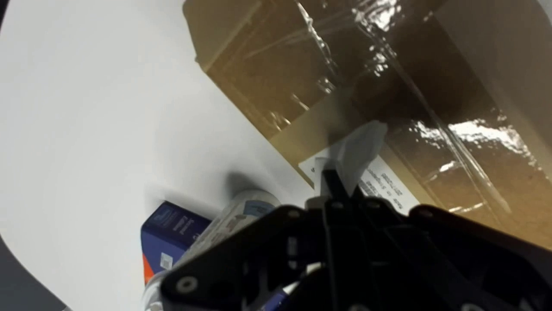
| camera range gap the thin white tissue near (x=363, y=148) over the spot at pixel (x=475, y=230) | 2.0 inches |
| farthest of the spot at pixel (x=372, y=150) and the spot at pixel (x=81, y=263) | the spot at pixel (x=81, y=263) |
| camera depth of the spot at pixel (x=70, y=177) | 15.0 inches |
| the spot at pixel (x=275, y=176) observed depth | 10.7 inches |
